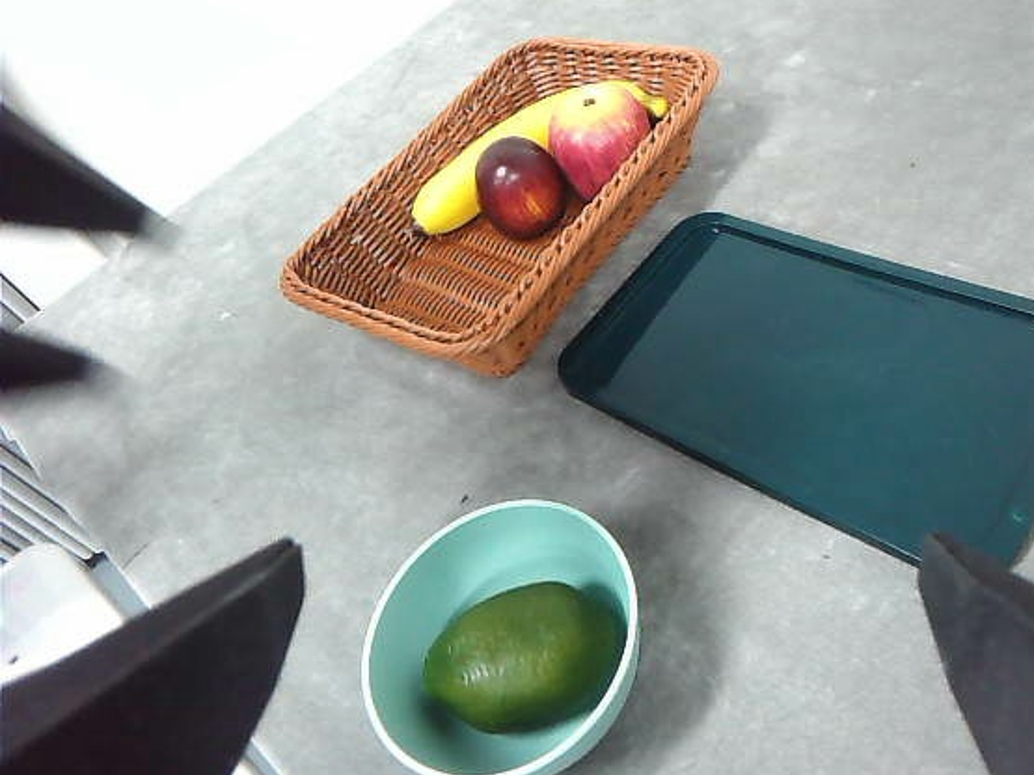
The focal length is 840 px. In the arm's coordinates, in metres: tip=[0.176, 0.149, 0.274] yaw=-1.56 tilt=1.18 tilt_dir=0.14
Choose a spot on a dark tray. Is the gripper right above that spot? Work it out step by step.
Dark tray: pixel (848, 382)
Going straight down, the gripper lands: below the image
Offset right in the image ≈ 0.056 m
Offset up in the image ≈ 0.238 m
Image right, in the arm's axes = (cos(yaw), sin(yaw)) = (cos(-1.56), sin(-1.56)) = (0.011, -1.000)
Image up, in the arm's axes = (-sin(yaw), cos(yaw)) = (1.000, 0.011)
Move = offset right × image right + offset up × image up = 0.056 × (0.011, -1.000) + 0.238 × (1.000, 0.011) = (0.239, -0.053) m
New position = tip + move = (0.176, 0.149) + (0.239, -0.053) = (0.415, 0.096) m
Length of the move = √(0.239² + (-0.053)²) = 0.245 m
Lined up (within 0.02 m)? 0.245 ≥ 0.02, so no
